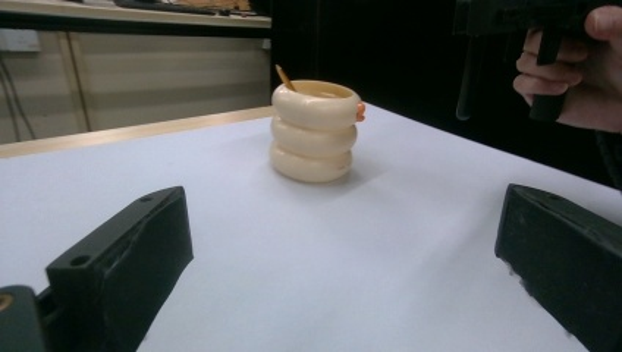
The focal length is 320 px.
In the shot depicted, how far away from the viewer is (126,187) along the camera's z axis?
0.319 metres

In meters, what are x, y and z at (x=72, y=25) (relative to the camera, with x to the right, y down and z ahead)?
(-0.660, -0.417, 0.873)

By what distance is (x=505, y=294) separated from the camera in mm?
251

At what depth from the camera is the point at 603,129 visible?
290 mm

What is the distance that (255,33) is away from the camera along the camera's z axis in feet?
4.360

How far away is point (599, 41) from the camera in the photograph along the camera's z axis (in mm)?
247

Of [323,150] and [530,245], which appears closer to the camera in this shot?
[530,245]

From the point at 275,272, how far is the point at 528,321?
18.9 cm

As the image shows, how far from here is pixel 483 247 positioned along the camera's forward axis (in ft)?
0.989

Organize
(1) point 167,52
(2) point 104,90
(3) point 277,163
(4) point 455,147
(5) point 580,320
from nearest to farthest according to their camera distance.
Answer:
(5) point 580,320 < (3) point 277,163 < (4) point 455,147 < (2) point 104,90 < (1) point 167,52

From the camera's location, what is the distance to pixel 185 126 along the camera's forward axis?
1.721 ft

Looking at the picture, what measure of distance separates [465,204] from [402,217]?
0.308ft

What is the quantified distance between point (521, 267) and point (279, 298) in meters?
0.172

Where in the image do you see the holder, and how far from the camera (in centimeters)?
(314, 132), 33.6 centimeters

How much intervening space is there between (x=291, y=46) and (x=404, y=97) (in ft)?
1.970

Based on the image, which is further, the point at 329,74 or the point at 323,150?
the point at 329,74

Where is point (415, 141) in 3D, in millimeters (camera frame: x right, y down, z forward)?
(176, -59, 535)

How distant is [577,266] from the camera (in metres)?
0.068
